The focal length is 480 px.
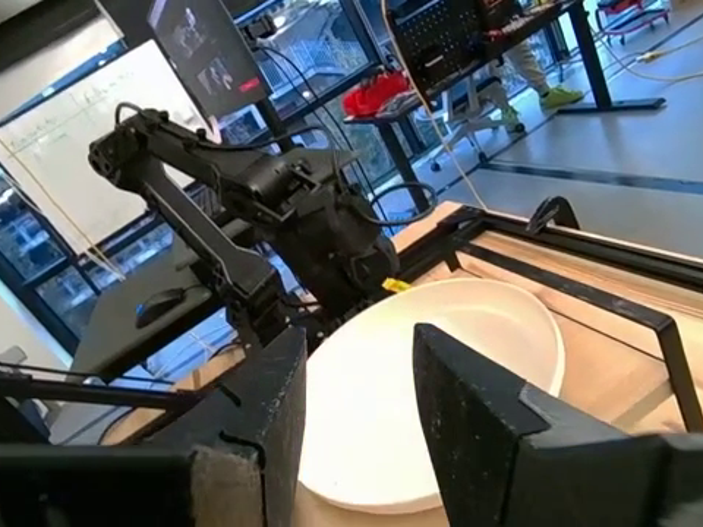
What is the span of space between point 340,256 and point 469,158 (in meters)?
3.319

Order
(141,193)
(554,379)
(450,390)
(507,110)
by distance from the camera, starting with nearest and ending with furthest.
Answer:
(450,390), (554,379), (141,193), (507,110)

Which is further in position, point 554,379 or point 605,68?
point 605,68

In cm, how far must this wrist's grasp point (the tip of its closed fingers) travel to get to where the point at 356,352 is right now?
26.0

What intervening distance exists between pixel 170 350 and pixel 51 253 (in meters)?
2.795

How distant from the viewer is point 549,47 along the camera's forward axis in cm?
387.5

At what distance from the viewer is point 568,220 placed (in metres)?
0.672

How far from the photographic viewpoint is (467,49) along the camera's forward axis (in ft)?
7.828

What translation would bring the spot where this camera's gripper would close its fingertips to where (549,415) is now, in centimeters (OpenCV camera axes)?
(2.5, 0.2, -4.2)

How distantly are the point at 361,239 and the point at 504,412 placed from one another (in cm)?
43.8

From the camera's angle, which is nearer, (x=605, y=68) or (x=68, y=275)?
(x=68, y=275)

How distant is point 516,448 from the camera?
0.205 feet

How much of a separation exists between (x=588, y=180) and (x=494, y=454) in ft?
9.228

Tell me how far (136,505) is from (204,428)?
25mm

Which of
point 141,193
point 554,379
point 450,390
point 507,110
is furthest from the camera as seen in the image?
point 507,110

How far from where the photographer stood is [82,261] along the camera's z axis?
3180 millimetres

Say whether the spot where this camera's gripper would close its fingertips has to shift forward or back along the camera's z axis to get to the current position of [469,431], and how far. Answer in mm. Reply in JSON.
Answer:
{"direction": "back", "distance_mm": 34}

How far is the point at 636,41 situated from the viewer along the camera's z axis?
383.2cm

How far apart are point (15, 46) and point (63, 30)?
0.318 m

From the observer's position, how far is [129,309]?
114.3cm

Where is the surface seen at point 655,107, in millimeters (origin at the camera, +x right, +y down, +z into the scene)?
(1757, -906, 2877)

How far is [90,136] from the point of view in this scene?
3.026 metres

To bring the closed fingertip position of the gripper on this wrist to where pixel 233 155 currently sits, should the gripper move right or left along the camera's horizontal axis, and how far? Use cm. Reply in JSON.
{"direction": "left", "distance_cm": 13.7}

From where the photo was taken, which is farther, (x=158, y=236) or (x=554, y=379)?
(x=158, y=236)

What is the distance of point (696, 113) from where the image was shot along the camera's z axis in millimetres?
2604

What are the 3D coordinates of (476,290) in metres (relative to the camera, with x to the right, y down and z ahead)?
(0.087, 0.019, 0.341)

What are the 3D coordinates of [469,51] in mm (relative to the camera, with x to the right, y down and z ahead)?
(578, -1045, 2391)
